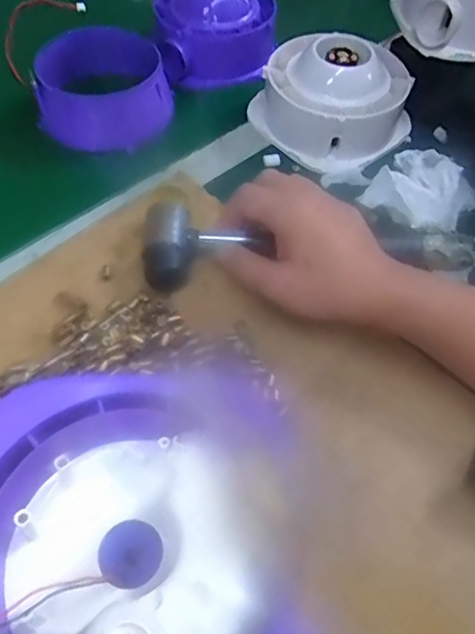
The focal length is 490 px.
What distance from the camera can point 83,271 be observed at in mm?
359

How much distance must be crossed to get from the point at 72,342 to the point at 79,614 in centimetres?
17.3

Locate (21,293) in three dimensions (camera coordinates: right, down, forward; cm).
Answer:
(-15.2, -1.7, 34.4)

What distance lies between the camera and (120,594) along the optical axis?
20.0 cm

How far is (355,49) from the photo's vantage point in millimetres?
438

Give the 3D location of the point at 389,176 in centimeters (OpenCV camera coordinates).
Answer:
(12.4, -11.4, 39.8)

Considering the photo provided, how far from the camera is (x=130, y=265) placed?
36.5 centimetres

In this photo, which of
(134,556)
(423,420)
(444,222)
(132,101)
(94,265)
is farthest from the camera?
(132,101)

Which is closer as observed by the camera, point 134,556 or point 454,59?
point 134,556

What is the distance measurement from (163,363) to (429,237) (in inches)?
8.84

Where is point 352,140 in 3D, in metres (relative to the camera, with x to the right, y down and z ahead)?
(0.105, -0.161, 0.447)

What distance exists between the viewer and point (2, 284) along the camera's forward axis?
35.4cm

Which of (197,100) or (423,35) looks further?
(197,100)

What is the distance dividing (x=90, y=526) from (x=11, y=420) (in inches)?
2.26

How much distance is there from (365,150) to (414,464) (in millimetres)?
292

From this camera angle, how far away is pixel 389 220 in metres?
0.408

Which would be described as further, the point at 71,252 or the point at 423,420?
the point at 71,252

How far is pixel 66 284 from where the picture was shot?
353 mm

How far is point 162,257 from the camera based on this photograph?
1.122ft

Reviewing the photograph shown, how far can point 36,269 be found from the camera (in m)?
0.360

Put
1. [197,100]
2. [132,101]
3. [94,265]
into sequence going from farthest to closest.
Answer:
[197,100] → [132,101] → [94,265]

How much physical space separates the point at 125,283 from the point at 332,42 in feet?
0.940

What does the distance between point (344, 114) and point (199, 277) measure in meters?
0.195
